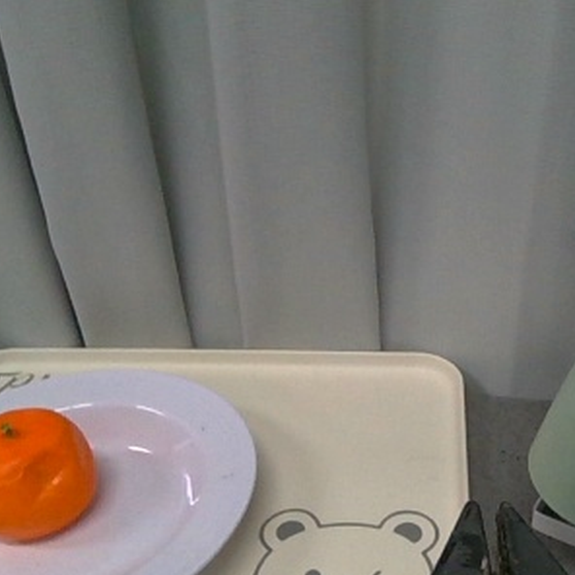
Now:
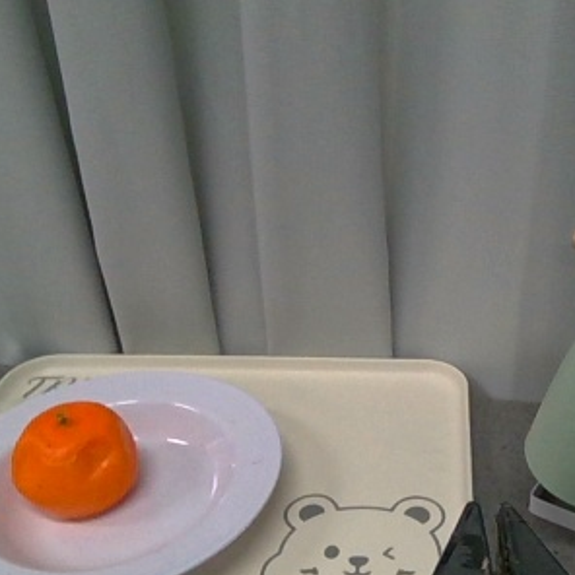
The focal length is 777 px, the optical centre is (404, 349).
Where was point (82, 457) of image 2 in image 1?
[29, 474]
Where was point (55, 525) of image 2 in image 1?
[1, 549]
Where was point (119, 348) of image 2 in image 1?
[80, 341]
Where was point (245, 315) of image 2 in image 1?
[218, 305]
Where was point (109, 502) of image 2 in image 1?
[63, 521]
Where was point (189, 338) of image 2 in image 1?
[156, 330]
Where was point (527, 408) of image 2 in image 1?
[529, 407]
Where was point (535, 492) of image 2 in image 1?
[538, 507]
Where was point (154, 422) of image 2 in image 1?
[114, 427]
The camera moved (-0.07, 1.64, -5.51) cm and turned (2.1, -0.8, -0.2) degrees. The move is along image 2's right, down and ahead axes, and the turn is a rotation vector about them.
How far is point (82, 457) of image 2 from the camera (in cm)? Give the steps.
Match in image 1: (29, 474)
Lens distortion: small
Without the rotation = (29, 474) rotated by (-2.1, 0.8, 0.2) degrees = (39, 501)
Parallax in y = 501 − 457 = 44 px
Pixels from centre = 501 − 349 = 152 px
Depth = (focal length × move down − pixels from centre × move ahead) ÷ parallax = (777 × 1.64 − 152 × (-5.51)) ÷ 44 = (1274.28 − (-837.52)) ÷ 44 = 2111.8 ÷ 44 = 48.0 cm
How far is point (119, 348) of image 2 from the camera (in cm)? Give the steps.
Match in image 1: (80, 341)
Lens distortion: small
Without the rotation = (80, 341) rotated by (-2.1, 0.8, 0.2) degrees = (93, 368)
Parallax in x = 93 − 119 = -26 px
Pixels from centre = 93 − 404 = -311 px
Depth = (focal length × move right − pixels from centre × move ahead) ÷ parallax = (777 × (-0.07) − (-311) × (-5.51)) ÷ (-26) = (-54.39 − 1713.61) ÷ (-26) = -1768 ÷ (-26) = 68.0 cm
